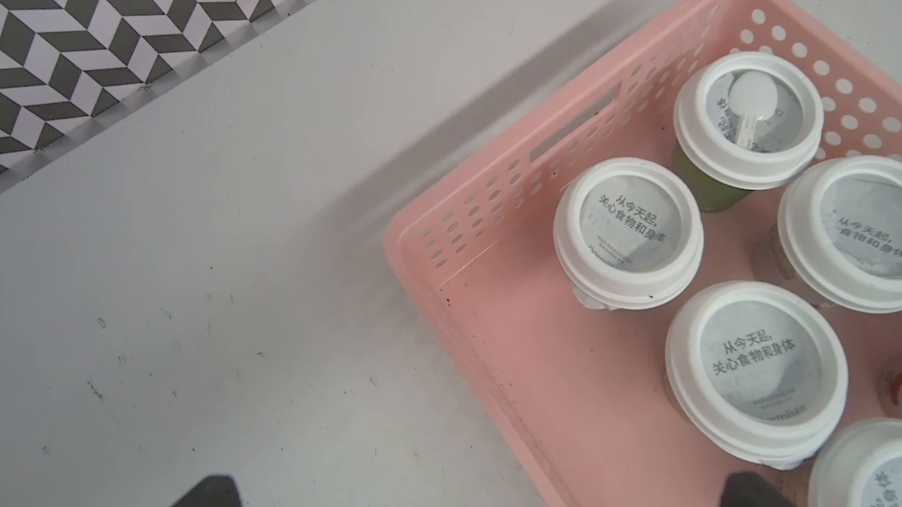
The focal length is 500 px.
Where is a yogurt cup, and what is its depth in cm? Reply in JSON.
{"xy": [629, 237], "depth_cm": 24.5}
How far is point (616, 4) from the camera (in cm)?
39.3
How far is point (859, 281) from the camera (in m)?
0.23
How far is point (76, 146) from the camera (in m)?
0.41
